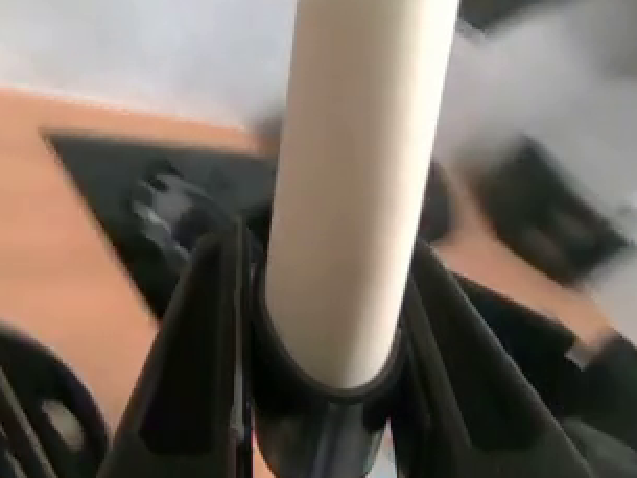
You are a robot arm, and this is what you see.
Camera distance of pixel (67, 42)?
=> I'd estimate 85cm.
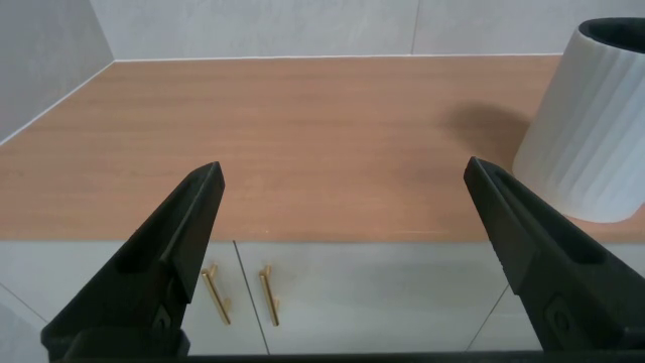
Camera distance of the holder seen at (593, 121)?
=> I'd estimate 34cm.
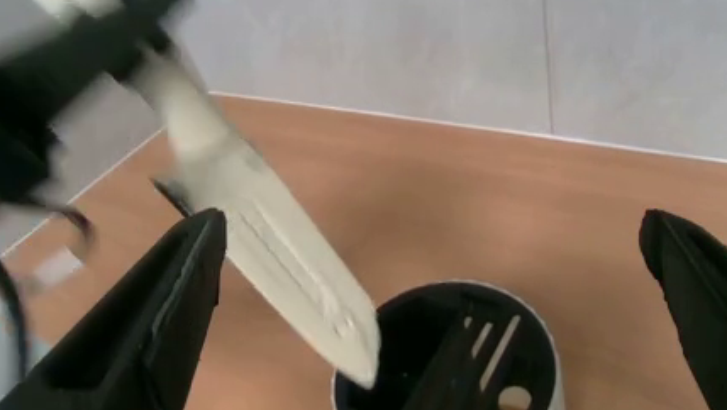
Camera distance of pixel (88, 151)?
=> I'd estimate 106cm.
